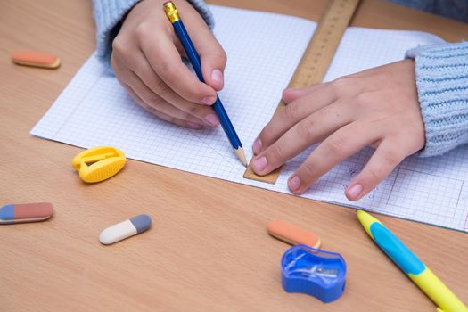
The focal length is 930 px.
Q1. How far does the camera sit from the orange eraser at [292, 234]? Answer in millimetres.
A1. 728 millimetres.

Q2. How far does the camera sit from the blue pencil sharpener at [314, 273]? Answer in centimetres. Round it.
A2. 69 centimetres.

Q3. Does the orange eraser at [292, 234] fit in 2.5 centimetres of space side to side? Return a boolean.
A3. True

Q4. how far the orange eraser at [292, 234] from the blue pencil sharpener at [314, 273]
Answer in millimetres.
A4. 46 millimetres.

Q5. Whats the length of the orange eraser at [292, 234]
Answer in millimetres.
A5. 43 millimetres.

